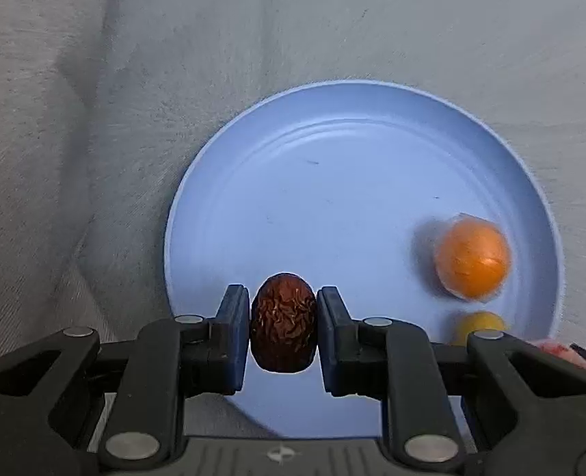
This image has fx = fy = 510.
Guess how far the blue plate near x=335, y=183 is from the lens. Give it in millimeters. It's about 267 mm away.
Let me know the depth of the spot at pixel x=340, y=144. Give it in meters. Looks like 0.274 m.
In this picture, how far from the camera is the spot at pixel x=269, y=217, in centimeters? Depth: 25.8 cm.
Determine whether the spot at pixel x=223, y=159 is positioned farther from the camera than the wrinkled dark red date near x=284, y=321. Yes
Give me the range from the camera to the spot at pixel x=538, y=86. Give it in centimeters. Maybe 30.9 cm.
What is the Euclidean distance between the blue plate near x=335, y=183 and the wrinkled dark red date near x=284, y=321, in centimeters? roughly 14.3 cm
